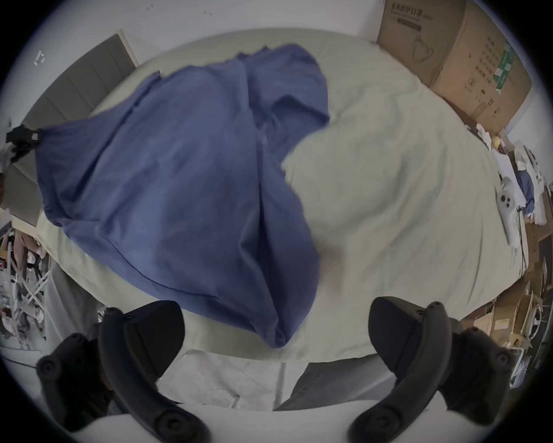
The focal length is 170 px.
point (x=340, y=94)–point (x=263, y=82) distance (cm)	12
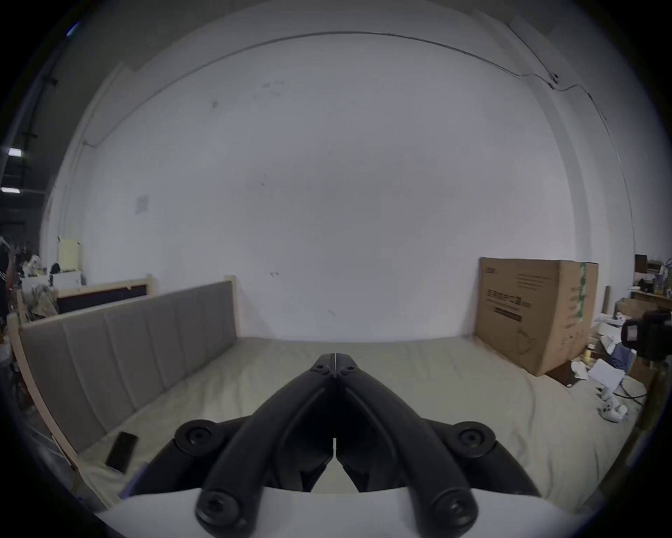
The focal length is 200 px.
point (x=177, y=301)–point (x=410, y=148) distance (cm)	145
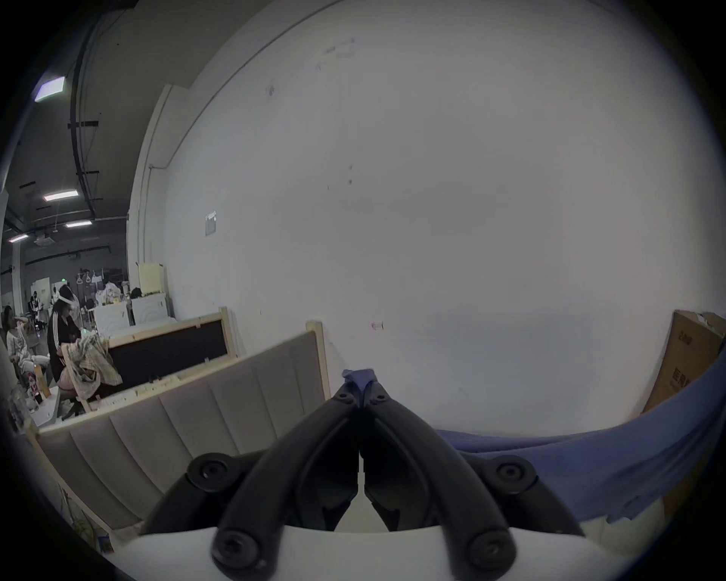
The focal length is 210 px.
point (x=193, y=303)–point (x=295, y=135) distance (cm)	193
